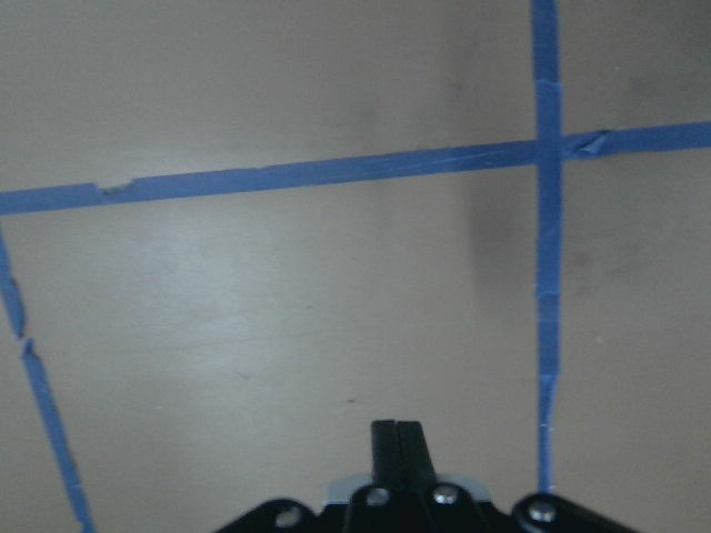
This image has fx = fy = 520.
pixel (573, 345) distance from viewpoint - 23.2cm
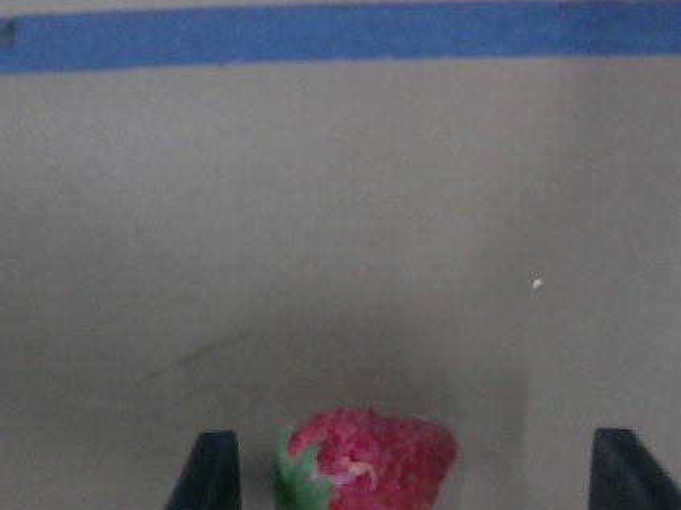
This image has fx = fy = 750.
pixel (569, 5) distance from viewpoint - 13.6cm
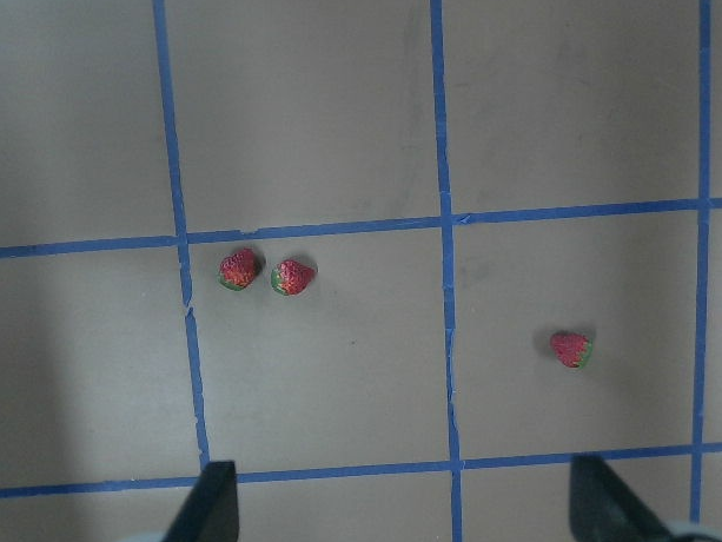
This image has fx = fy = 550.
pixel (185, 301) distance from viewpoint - 51.0cm
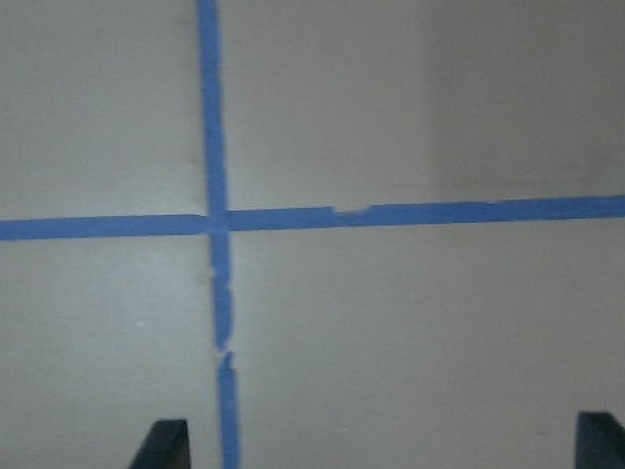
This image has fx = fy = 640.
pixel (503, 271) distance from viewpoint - 28.9cm
